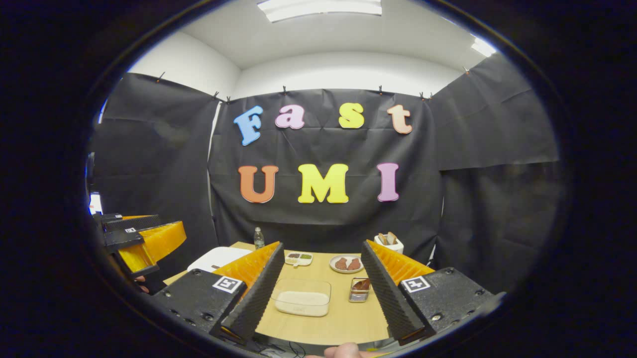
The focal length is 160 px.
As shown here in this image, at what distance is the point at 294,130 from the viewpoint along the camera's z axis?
1.142 meters

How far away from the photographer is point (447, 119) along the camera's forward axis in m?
0.857

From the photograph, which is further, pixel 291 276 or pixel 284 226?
pixel 284 226

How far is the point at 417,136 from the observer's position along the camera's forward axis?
1.079m

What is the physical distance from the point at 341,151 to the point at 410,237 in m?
0.922

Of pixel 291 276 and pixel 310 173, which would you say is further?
pixel 310 173

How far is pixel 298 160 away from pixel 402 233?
3.323ft

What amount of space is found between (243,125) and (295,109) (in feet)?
1.491

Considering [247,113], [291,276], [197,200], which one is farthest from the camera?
[247,113]

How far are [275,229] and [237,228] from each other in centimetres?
33.3

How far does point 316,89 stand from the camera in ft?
3.808

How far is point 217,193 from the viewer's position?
1.084 meters

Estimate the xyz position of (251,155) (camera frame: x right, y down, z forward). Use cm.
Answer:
(-52.5, -23.8, 112.7)

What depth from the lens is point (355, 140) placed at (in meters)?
1.132

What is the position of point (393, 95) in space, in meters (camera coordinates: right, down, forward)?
(0.671, -0.912, 1.146)

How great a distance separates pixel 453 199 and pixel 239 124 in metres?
1.791

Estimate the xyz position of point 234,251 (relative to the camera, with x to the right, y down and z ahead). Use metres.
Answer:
(-0.383, 0.346, 0.576)

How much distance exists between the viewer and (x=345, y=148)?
113.2 centimetres

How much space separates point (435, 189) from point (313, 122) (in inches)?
44.73

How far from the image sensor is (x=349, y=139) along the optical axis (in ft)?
3.713

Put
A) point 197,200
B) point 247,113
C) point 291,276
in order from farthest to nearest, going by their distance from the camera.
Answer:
point 247,113, point 197,200, point 291,276

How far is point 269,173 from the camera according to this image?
3.679 ft

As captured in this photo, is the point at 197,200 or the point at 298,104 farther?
the point at 298,104
